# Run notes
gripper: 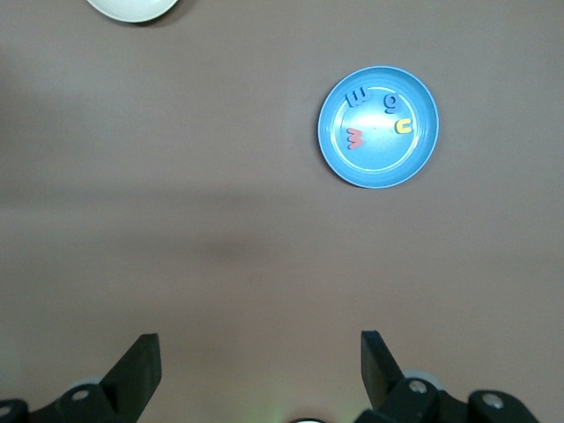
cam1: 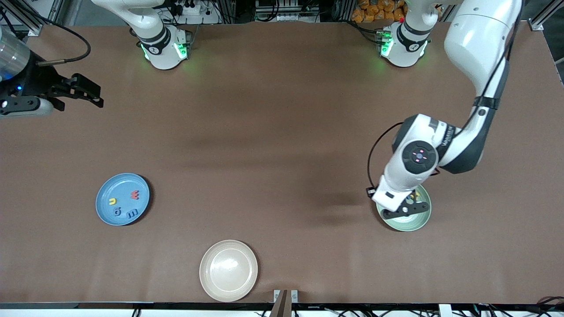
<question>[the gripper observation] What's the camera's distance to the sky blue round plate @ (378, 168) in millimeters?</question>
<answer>586</answer>
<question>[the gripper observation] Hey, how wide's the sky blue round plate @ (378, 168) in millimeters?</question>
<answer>201</answer>
